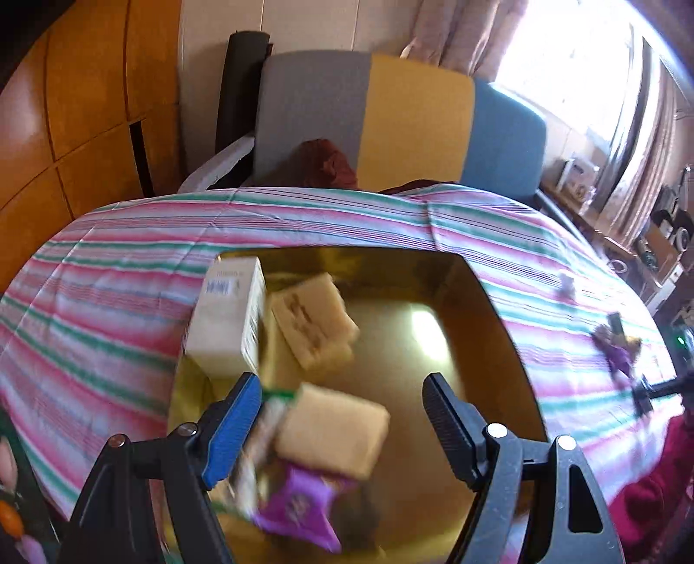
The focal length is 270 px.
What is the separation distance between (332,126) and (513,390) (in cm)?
86.5

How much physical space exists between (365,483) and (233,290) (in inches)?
7.27

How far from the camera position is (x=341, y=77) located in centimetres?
62.6

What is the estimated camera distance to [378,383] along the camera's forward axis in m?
0.223

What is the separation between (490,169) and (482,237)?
62.2cm

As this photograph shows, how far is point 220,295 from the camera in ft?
0.665

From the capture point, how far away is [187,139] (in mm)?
878

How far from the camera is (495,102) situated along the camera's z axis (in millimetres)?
635

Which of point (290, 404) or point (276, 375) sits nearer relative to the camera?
point (290, 404)

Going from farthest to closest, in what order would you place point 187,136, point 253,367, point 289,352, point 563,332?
point 187,136, point 563,332, point 289,352, point 253,367

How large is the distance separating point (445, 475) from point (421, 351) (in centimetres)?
12.1

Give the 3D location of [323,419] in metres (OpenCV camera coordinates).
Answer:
(-0.012, 0.078, 0.165)

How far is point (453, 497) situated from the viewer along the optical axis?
157mm

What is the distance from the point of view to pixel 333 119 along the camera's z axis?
28.19 inches

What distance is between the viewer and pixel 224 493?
12.5 cm

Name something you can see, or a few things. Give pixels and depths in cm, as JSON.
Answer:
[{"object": "gold box", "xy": [489, 321], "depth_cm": 22.6}]

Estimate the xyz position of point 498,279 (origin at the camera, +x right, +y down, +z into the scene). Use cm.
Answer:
(22.9, -3.3, 34.0)

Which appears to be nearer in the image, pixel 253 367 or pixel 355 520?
pixel 355 520
